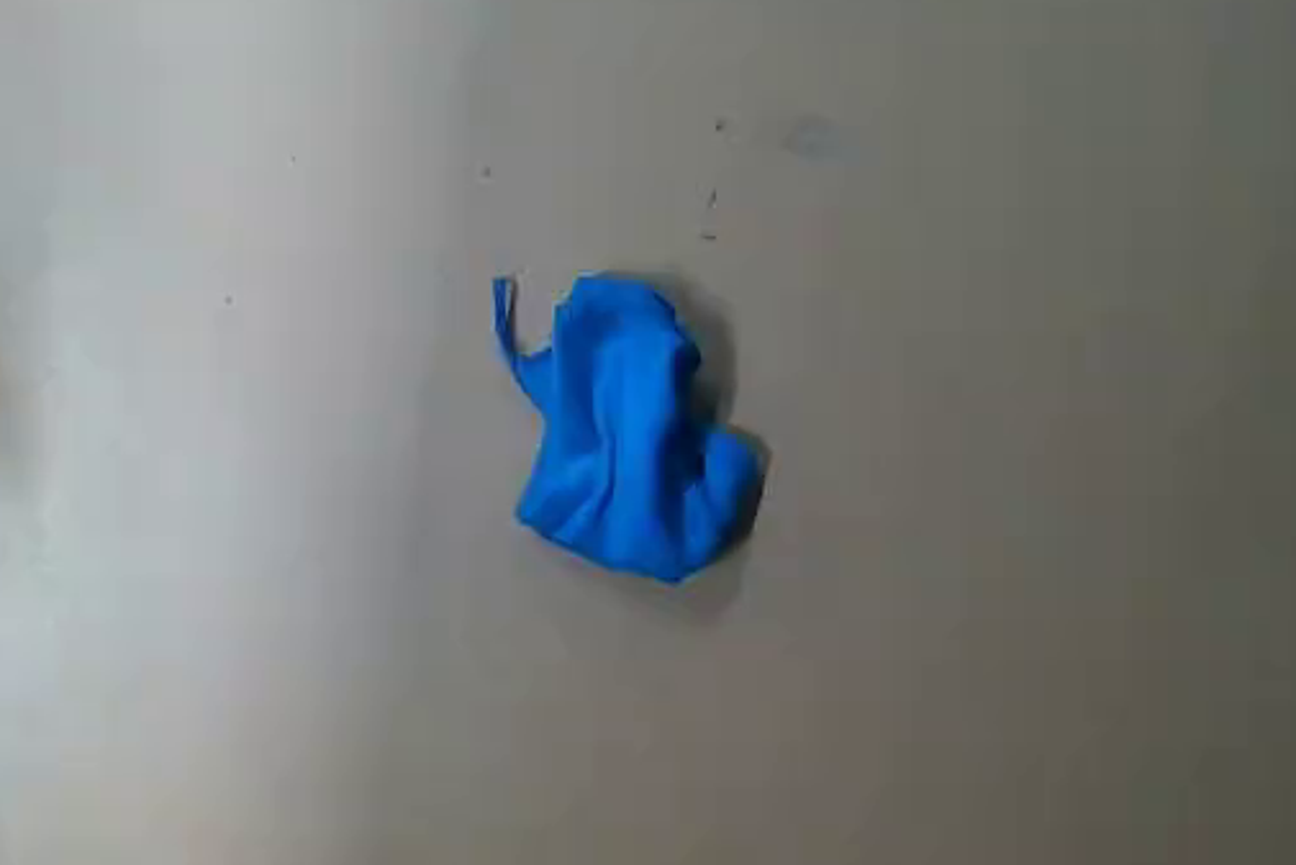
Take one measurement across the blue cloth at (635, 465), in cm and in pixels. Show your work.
Physical span ≈ 15.4 cm
Opposite edges: (611, 277), (649, 575)
Apparent span = √((649 − 611)² + (575 − 277)²) = 300 px
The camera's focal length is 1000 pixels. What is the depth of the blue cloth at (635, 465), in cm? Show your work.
Distance from the camera = focal length × physical span ÷ apparent span = 1000 × 15.4 ÷ 300 = 51.3 cm
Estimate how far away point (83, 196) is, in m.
0.529
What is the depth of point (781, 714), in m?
0.571
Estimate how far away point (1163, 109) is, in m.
0.505
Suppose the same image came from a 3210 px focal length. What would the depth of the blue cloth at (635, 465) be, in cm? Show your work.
Distance from the camera = focal length × physical span ÷ apparent span = 3210 × 15.4 ÷ 300 = 164.8 cm
